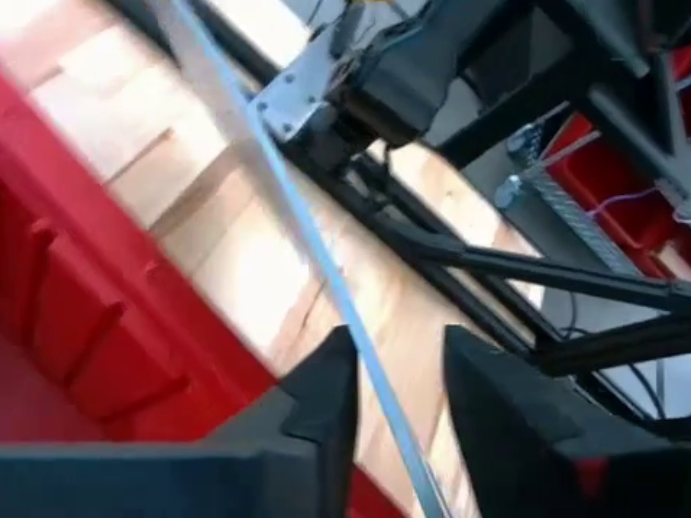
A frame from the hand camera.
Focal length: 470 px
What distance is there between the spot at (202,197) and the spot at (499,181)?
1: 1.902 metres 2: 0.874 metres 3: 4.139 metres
1: 1.902 metres
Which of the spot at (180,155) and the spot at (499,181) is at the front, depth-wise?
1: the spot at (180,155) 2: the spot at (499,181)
1: the spot at (180,155)
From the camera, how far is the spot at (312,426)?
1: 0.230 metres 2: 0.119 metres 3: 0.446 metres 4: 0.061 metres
4: 0.061 metres
